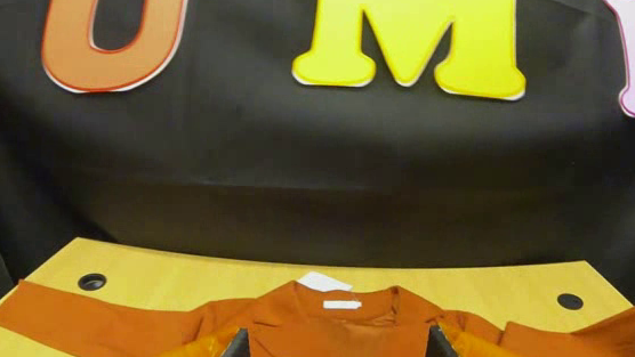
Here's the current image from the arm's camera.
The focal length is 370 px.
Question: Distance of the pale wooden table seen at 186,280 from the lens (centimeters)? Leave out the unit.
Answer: 59.8

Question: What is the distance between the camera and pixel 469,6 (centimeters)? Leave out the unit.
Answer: 46.5

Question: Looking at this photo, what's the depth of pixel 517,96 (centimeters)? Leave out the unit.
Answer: 50.0

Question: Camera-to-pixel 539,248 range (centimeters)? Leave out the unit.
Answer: 62.6

